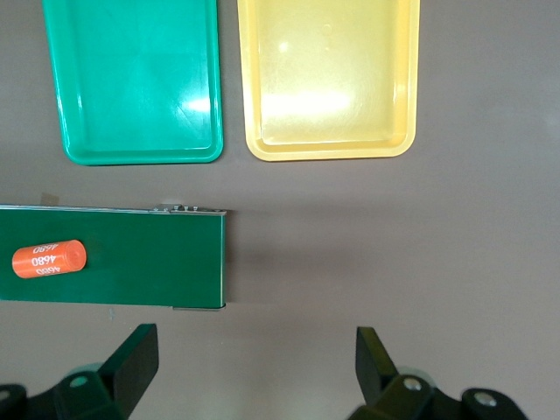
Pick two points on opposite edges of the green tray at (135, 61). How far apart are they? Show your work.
Real size ≈ 25.0 cm
Edges: (54, 83), (219, 79)
Size in the image = √((219 - 54)² + (83 - 79)²) = 165 px
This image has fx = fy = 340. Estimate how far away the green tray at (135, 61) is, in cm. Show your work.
Distance = focal length · real size / size in the image = 340 · 25.0 / 165 = 51.5 cm
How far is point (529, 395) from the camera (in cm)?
64.3
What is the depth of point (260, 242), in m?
0.584
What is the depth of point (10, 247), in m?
0.514
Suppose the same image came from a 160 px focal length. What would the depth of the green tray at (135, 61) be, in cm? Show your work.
Distance = focal length · real size / size in the image = 160 · 25.0 / 165 = 24.2 cm
